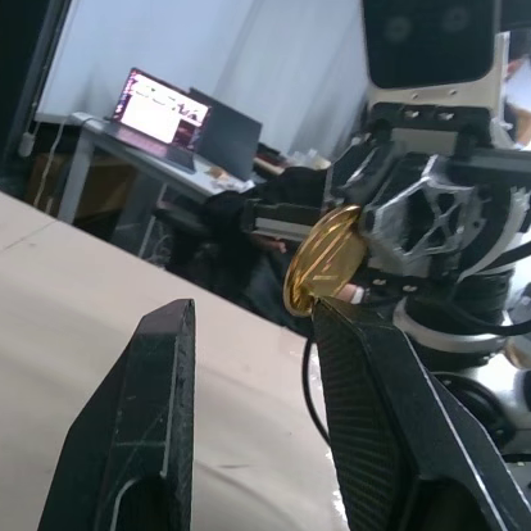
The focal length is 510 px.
What depth would a depth sensor at the camera report for the small shiny gold coin seen at (328, 258), in centimetres? Format: JSON

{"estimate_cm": 9.9}

How long is the small shiny gold coin seen at (328, 258) physically, in centimetres? Format: JSON

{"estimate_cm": 2.4}

